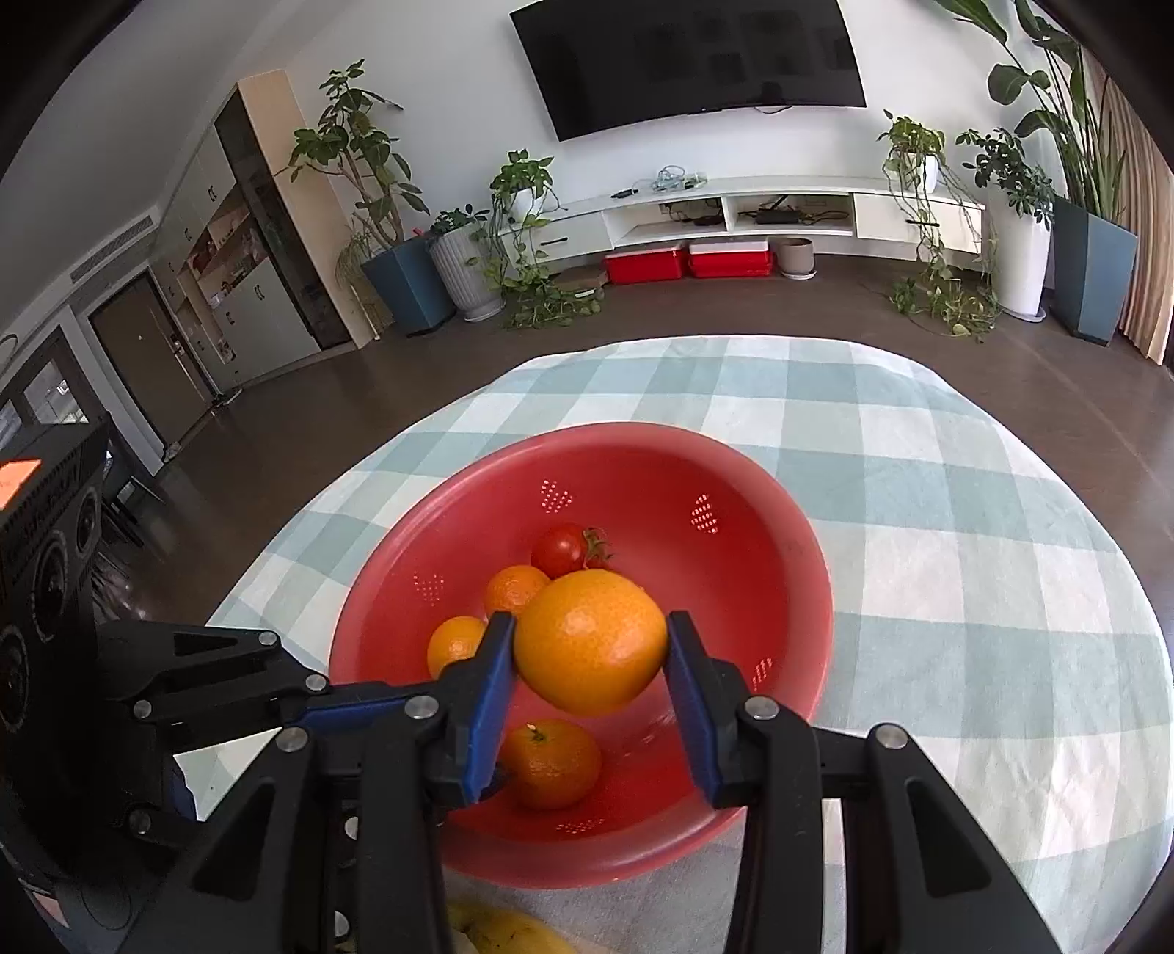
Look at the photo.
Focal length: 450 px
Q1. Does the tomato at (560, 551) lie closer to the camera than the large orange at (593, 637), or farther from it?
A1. Farther

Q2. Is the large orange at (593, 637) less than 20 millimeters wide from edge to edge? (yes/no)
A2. No

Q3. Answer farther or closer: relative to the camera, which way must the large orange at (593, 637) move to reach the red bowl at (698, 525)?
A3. Farther

